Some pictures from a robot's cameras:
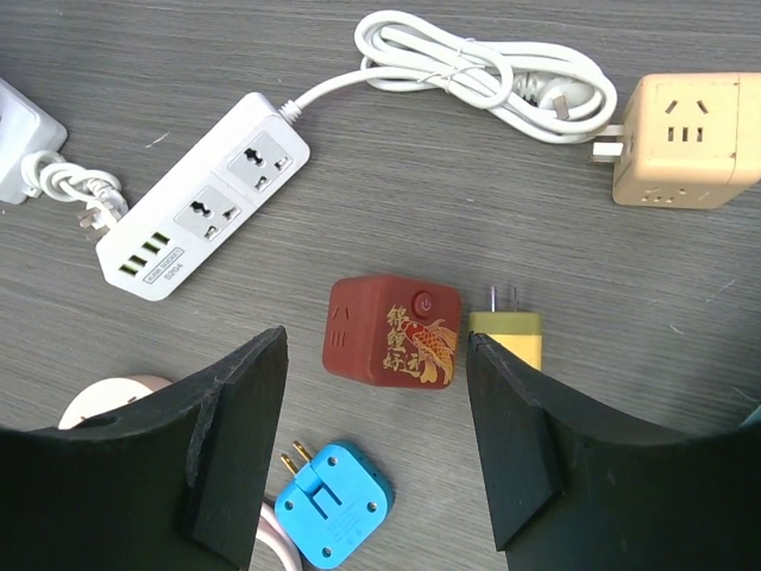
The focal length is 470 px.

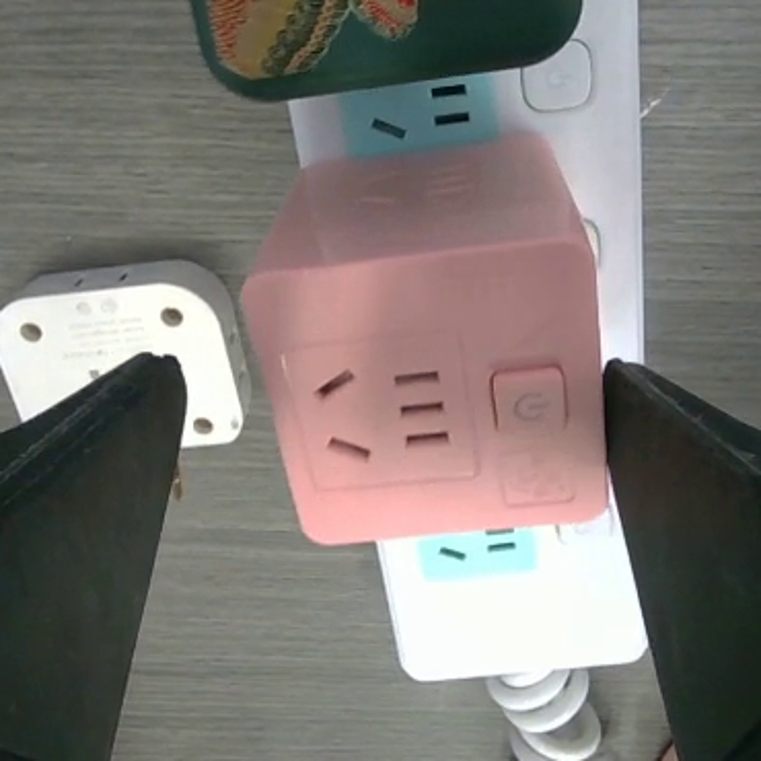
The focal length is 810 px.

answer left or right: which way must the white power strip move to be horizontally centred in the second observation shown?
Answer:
left
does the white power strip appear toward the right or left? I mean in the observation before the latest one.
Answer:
left
